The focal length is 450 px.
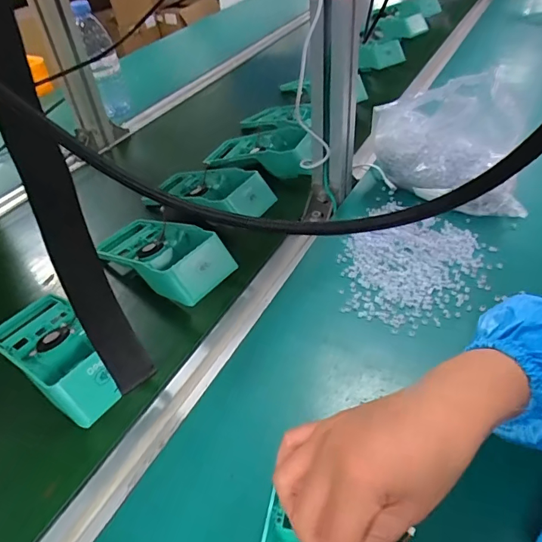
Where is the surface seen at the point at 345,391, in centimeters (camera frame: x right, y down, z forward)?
(6.6, 10.6, 39.8)

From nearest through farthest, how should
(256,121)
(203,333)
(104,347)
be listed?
(104,347), (203,333), (256,121)

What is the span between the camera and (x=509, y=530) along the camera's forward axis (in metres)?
0.293

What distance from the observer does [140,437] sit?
384 millimetres

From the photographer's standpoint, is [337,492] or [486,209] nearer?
[337,492]

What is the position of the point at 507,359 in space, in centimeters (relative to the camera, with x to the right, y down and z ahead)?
(15.1, 5.6, 28.7)

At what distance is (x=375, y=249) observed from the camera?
52.5cm

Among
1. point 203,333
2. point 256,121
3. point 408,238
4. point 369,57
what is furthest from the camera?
point 369,57

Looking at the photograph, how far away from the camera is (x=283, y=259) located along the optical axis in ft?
1.725

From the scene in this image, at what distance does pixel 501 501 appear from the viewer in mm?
300

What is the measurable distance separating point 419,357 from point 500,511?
146 millimetres

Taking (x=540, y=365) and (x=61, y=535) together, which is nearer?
(x=540, y=365)

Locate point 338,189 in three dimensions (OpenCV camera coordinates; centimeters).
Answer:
(8.7, -10.6, 57.5)

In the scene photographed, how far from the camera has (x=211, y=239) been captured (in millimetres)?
491

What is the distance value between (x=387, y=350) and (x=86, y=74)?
61.2cm

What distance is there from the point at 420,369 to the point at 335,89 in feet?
1.035

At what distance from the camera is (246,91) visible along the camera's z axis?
1348mm

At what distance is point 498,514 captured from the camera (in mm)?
298

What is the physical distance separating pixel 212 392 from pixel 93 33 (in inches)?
28.85

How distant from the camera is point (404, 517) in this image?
0.251 metres

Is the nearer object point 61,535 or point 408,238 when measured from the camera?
point 61,535

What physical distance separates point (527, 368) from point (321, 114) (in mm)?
354

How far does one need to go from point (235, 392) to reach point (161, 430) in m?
0.070
